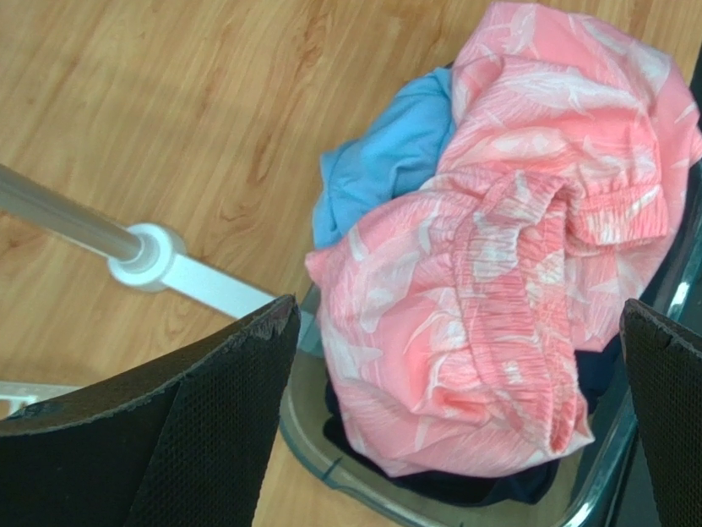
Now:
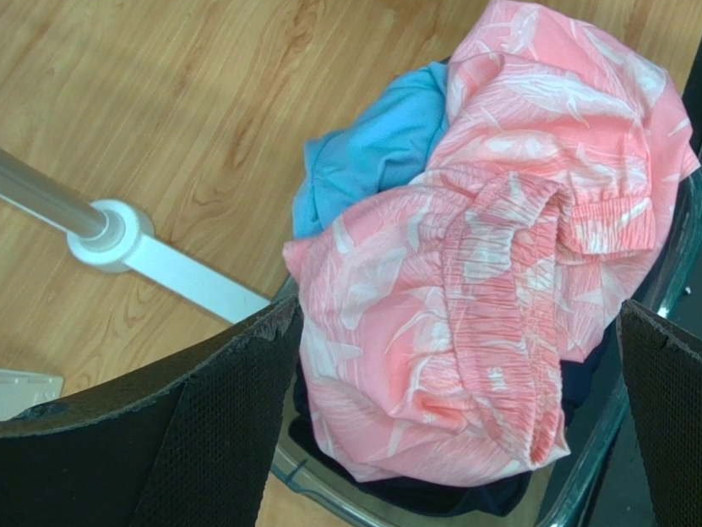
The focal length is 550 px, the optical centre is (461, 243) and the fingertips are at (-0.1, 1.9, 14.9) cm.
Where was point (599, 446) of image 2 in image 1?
[623, 432]
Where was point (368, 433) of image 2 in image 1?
[395, 430]
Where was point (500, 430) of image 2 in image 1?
[521, 421]
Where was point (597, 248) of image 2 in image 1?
[610, 238]
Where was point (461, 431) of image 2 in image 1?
[484, 424]
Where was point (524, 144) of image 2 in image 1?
[530, 141]
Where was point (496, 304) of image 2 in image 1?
[506, 301]
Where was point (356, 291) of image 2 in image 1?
[374, 296]
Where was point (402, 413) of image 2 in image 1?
[423, 409]
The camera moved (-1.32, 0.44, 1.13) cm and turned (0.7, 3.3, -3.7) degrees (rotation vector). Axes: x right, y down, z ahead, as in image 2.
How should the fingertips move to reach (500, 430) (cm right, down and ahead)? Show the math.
In image 1: (521, 421)
Lens distortion: small
With the camera's turn undone = (521, 421) rotated by (-0.7, -3.3, 3.7) degrees = (478, 430)
Parallax in x = 478 − 500 = -22 px
Pixels from centre = 478 − 461 = 17 px
Depth = (focal length × move right − pixels from centre × move ahead) ÷ parallax = (550 × (-1.32) − 17 × 1.13) ÷ (-22) = (-726 − 19.21) ÷ (-22) = -745.21 ÷ (-22) = 33.9 cm
Right of the camera = (x − centre x) × depth ÷ focal length = (500 − 461) × 33.9 ÷ 550 = 2.4 cm
Down from the camera = (y − centre y) × depth ÷ focal length = (430 − 243) × 33.9 ÷ 550 = 11.5 cm
Offset = (right, down, depth) − fingertips = (2.4, 11.5, 33.9) − (-0.1, 1.9, 14.9) = (2.5, 9.6, 19.0) cm
If I closed now, would that point be between the fingertips? no
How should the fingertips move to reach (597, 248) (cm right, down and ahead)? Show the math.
In image 1: (610, 238)
Lens distortion: small
With the camera's turn undone = (610, 238) rotated by (-0.7, -3.3, 3.7) degrees = (576, 253)
Parallax in x = 576 − 597 = -21 px
Pixels from centre = 576 − 461 = 115 px
Depth = (focal length × move right − pixels from centre × move ahead) ÷ parallax = (550 × (-1.32) − 115 × 1.13) ÷ (-21) = (-726 − 129.95) ÷ (-21) = -855.95 ÷ (-21) = 40.8 cm
Right of the camera = (x − centre x) × depth ÷ focal length = (597 − 461) × 40.8 ÷ 550 = 10.1 cm
Down from the camera = (y − centre y) × depth ÷ focal length = (248 − 243) × 40.8 ÷ 550 = 0.4 cm
Offset = (right, down, depth) − fingertips = (10.1, 0.4, 40.8) − (-0.1, 1.9, 14.9) = (10.2, -1.5, 25.9) cm
If I closed now, would that point be between the fingertips? no
